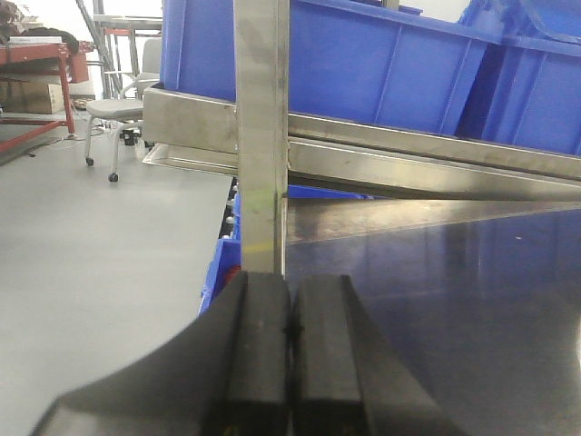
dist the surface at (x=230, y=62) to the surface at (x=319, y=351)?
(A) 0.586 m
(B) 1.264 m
(A) 0.586 m
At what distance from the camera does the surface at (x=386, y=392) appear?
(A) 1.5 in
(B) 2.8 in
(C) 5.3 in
(B) 2.8 in
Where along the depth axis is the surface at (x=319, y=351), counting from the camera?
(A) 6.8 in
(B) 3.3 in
(B) 3.3 in
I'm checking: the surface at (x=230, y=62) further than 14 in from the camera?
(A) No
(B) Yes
(B) Yes
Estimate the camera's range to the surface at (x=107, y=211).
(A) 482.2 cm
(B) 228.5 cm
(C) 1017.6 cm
(B) 228.5 cm
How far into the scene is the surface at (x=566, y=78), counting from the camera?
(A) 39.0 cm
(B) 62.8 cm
(B) 62.8 cm
